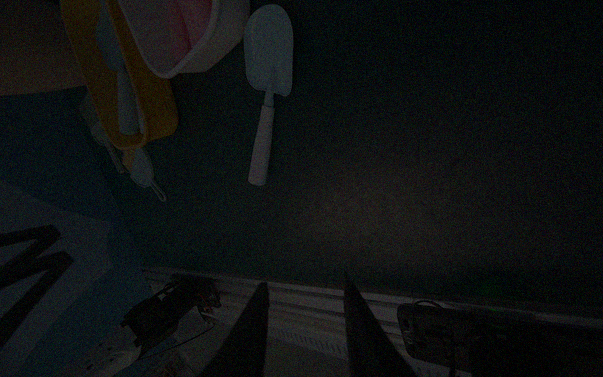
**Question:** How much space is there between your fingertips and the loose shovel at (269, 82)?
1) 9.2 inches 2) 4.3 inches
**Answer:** 1)

